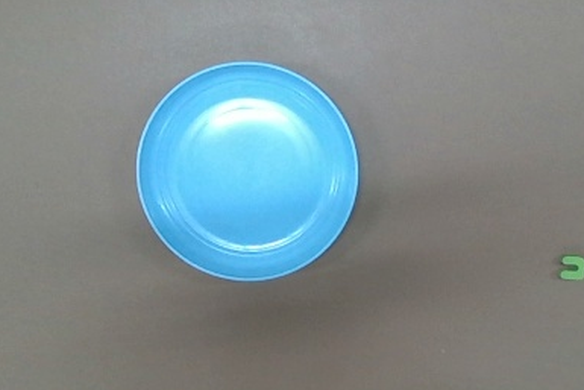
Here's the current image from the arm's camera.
will need to grip the blue plate, how wide is it
Give it in cm. A rough figure will do. approximately 20 cm
Can you tell how far the blue plate is from the camera (cm)? A rough figure will do. approximately 54 cm
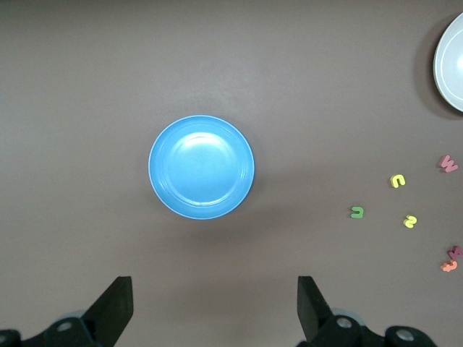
Can you tell how far the blue plate is from the camera (cm)? A rough figure will do. approximately 54 cm
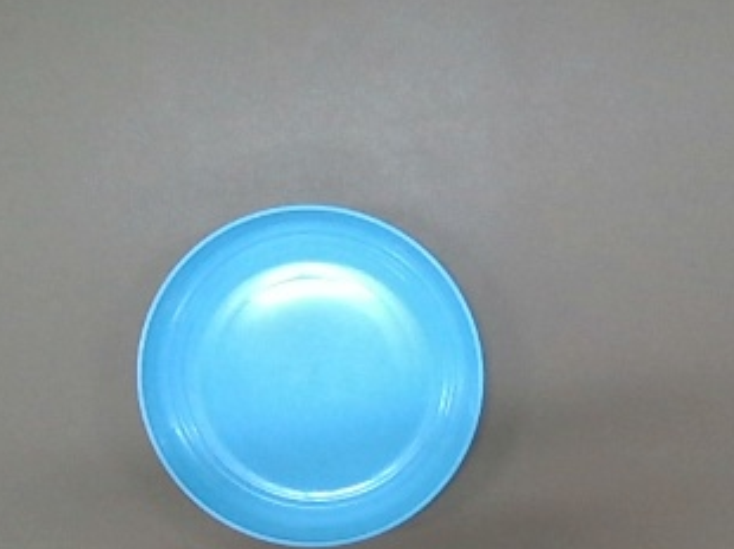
Can you tell how far the blue plate is from the camera (cm)? A rough figure will do. approximately 54 cm
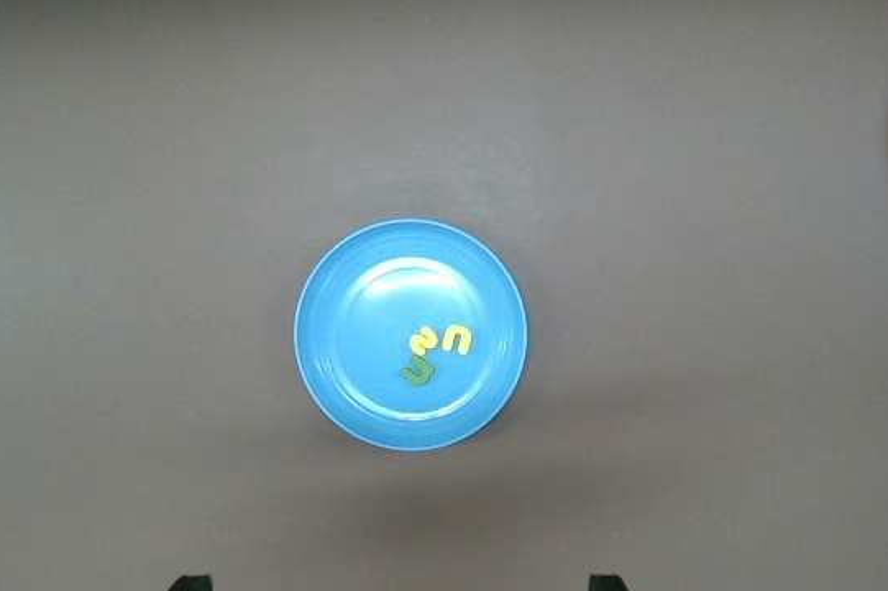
Can you tell how far the blue plate is from the camera (cm)? A rough figure will do. approximately 56 cm
